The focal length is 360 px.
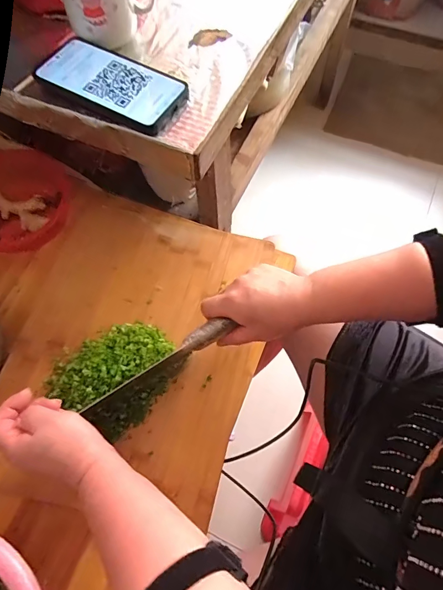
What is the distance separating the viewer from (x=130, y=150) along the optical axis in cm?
40.8

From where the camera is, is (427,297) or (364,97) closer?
(427,297)

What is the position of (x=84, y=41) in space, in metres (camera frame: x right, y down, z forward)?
(-0.158, -0.293, 0.427)

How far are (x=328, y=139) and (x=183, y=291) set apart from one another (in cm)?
123.4

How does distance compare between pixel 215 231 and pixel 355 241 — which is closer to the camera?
pixel 215 231

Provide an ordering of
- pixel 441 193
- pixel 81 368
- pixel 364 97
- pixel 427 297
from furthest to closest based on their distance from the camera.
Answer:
1. pixel 364 97
2. pixel 441 193
3. pixel 81 368
4. pixel 427 297

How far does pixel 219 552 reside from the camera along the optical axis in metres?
0.274

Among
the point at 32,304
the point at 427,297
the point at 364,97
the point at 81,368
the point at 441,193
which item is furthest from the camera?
the point at 364,97

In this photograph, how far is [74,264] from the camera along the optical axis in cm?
51.1

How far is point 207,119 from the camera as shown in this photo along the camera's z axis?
390mm

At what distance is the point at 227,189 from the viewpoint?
0.644 metres

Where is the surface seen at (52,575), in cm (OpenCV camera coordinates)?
(-18.6, 31.0, 39.6)

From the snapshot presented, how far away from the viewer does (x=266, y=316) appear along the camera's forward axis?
37.4 cm

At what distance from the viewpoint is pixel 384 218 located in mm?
1518

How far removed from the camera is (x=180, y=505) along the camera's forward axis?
1.274ft

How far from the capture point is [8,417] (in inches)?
14.01

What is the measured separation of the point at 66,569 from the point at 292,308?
0.391 m

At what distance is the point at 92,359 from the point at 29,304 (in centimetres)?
13.4

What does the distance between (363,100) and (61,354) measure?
163.4 cm

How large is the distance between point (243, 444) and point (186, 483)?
51.7cm

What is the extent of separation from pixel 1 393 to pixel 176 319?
0.230 meters

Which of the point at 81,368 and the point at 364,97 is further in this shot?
the point at 364,97

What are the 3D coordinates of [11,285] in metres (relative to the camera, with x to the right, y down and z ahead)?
(-0.299, -0.014, 0.521)
